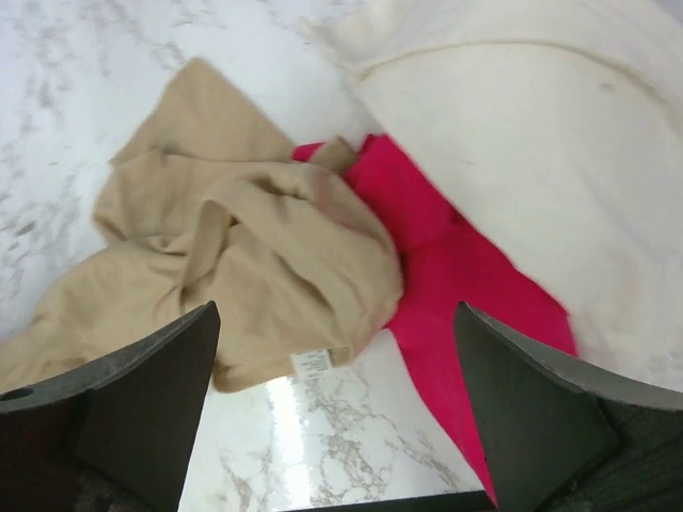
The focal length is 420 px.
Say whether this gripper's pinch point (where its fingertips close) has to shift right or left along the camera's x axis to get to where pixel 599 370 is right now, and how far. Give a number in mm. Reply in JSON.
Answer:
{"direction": "right", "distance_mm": 56}

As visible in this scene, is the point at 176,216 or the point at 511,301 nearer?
the point at 511,301

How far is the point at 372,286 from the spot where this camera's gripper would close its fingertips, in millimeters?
126

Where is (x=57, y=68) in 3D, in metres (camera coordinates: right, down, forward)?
(-0.286, -0.190, 0.417)

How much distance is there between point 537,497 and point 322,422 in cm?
28.7

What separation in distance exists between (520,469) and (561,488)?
0.019 metres

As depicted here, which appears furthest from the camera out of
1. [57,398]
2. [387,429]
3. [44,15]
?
[44,15]

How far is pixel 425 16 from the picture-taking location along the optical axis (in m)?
0.357

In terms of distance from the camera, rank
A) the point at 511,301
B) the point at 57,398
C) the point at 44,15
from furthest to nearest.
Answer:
the point at 44,15
the point at 511,301
the point at 57,398

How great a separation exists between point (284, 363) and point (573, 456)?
0.943 ft

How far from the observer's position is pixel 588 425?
69 millimetres

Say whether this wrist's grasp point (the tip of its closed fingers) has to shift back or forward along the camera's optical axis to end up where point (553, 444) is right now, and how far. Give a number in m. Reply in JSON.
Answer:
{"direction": "back", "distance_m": 0.068}

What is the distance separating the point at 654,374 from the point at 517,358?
0.229 m

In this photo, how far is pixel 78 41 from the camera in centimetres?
41.5

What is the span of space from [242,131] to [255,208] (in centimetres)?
14.2

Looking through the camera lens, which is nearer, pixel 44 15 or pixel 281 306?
pixel 281 306

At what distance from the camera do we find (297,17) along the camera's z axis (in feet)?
1.236

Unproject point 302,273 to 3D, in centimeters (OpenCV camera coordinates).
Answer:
(-2.5, 1.1, 27.7)

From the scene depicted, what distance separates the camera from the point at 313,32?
0.374 meters

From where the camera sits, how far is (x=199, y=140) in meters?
0.387

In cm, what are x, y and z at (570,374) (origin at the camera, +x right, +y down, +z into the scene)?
(4.7, 2.4, 8.4)

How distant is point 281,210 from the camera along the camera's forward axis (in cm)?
27.0

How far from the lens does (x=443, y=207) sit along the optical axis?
309 mm

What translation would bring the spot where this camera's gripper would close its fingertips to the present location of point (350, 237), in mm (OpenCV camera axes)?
(9, -33, 121)

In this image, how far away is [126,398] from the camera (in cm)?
8.6

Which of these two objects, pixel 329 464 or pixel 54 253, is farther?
pixel 54 253

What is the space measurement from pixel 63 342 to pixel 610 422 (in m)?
0.429
